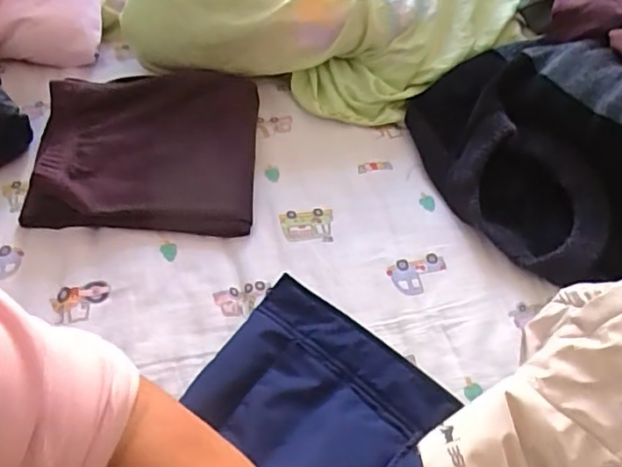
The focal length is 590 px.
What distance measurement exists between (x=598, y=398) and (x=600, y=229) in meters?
0.269

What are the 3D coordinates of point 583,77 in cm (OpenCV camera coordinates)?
(31.4, -17.9, 67.6)

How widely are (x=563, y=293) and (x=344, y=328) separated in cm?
20.0

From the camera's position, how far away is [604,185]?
0.633 metres

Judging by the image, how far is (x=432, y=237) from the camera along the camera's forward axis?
2.125ft

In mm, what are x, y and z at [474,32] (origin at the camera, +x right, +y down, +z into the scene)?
(224, -275, 804)

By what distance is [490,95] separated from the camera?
70.5cm

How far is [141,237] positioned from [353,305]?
242mm

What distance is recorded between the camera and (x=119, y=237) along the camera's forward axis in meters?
0.643

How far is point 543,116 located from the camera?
2.245 ft

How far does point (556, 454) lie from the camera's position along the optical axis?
0.393m

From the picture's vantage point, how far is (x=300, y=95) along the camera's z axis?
0.792 metres

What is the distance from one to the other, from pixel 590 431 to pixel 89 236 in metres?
0.521

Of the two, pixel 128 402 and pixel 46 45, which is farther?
pixel 46 45

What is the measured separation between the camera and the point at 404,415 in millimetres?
526

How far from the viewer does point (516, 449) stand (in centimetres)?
39.9

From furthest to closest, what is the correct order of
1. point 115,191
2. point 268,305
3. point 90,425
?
point 115,191 → point 268,305 → point 90,425

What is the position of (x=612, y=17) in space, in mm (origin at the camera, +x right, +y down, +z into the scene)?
(358, -255, 696)

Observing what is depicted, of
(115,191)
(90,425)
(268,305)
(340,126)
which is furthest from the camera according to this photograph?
(340,126)

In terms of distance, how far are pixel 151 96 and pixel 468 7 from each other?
452mm

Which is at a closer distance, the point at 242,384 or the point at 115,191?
the point at 242,384

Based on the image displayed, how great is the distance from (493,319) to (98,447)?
428 mm

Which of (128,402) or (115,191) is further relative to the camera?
(115,191)
